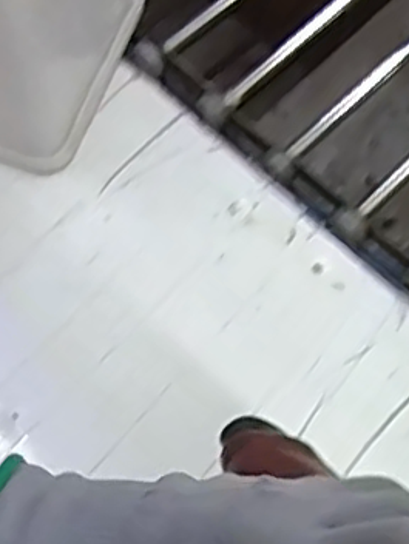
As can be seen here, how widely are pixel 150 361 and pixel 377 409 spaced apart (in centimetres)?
12.4

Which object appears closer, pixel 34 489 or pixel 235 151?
pixel 34 489

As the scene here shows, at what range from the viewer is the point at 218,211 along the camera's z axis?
50.9cm

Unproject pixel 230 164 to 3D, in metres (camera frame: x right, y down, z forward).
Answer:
(0.016, -0.064, 0.522)

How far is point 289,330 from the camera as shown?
0.49 meters

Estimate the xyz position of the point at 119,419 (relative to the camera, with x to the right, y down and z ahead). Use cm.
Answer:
(-4.4, 7.8, 46.5)

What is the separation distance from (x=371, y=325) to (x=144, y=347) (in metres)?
0.12

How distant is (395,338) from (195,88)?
0.21 metres

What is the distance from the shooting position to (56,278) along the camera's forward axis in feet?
1.61

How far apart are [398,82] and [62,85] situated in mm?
393

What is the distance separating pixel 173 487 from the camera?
276 mm

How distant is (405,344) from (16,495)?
27.1cm

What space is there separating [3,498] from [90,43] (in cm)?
30.8

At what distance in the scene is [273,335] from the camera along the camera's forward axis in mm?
484

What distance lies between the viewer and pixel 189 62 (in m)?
0.60

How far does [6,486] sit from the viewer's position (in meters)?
0.28

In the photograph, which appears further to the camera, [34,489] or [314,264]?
[314,264]

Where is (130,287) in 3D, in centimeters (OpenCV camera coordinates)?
(-4.1, 0.9, 49.2)

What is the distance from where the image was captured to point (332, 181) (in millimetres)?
771

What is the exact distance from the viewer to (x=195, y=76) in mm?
581

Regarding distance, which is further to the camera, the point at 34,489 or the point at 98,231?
the point at 98,231
